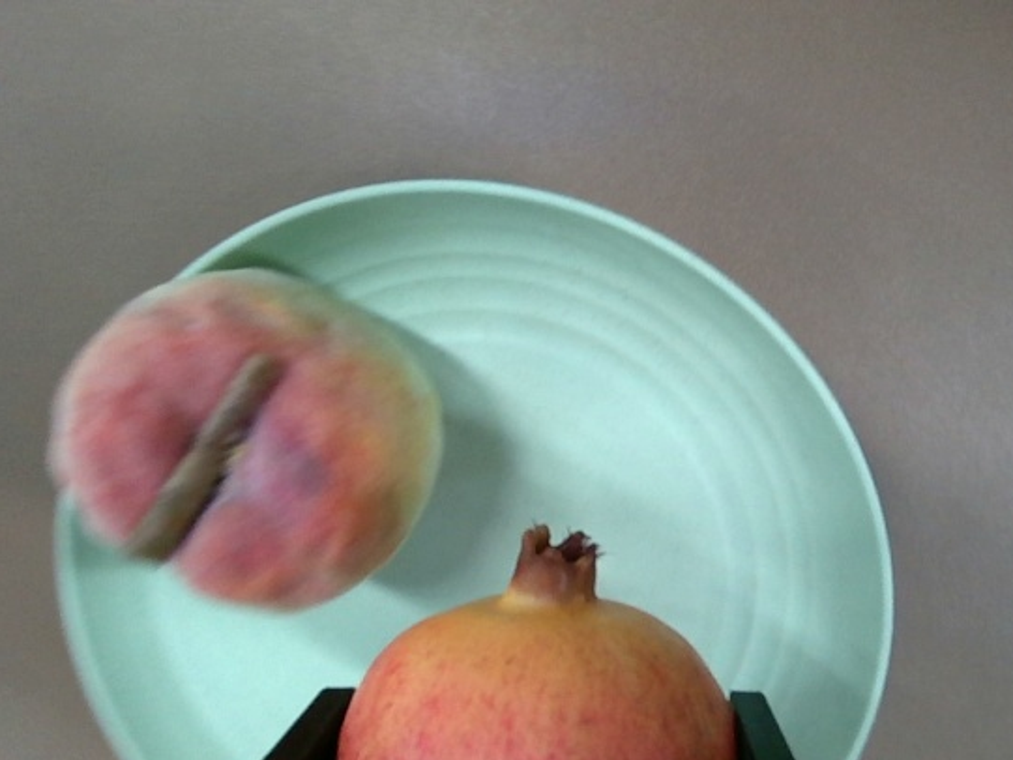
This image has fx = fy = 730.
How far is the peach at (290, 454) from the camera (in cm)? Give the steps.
Physical size ≈ 7.5 cm
Edges: (81, 350), (416, 517)
Size in the image = √((416 − 81)² + (517 − 350)²) = 374 px
Depth = focal length × physical size ÷ size in the image = 730 × 7.5 ÷ 374 = 14.6 cm
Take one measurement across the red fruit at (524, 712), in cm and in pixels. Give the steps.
Physical size ≈ 6.9 cm
Edges: (349, 712), (731, 712)
Size in the image = 731 − 349 = 382 px
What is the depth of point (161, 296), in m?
0.14
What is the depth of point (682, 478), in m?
0.20
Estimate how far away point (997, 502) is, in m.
0.20
